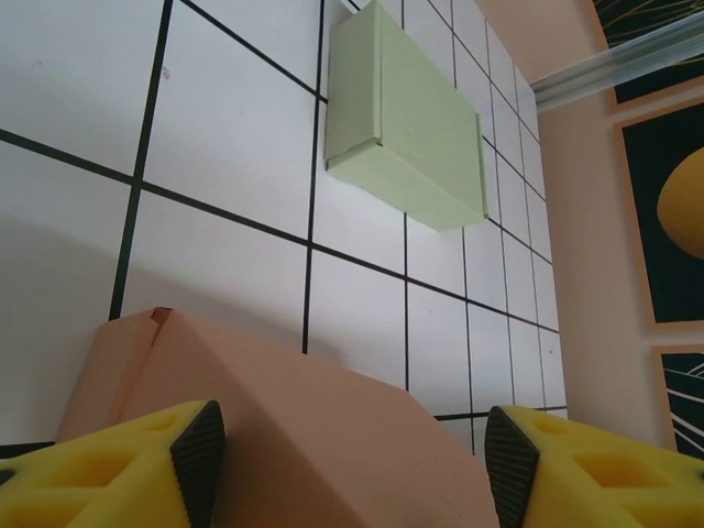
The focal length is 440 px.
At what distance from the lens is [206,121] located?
208 millimetres

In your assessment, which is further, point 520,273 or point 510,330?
point 520,273

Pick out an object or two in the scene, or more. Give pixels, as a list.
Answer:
- box (309, 441)

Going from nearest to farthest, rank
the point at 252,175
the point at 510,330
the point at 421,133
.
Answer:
the point at 252,175
the point at 421,133
the point at 510,330

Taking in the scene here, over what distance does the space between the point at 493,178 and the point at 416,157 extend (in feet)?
0.83

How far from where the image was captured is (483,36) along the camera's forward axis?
55.5cm

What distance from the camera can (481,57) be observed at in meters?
0.53

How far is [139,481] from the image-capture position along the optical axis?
6.2 centimetres

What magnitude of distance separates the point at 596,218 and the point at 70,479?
74.2cm

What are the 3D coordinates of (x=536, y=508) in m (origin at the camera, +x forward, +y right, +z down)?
(0.072, 0.031, 0.040)

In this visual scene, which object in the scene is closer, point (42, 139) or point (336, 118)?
point (42, 139)

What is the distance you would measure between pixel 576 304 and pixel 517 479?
2.141 ft

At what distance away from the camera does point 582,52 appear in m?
0.68

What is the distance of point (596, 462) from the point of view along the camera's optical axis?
0.07 metres

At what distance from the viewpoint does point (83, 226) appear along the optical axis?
0.522 ft

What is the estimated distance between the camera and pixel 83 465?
2.76 inches

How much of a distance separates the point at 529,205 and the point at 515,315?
0.19m

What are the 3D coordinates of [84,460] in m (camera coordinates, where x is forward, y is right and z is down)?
(0.070, -0.043, 0.032)
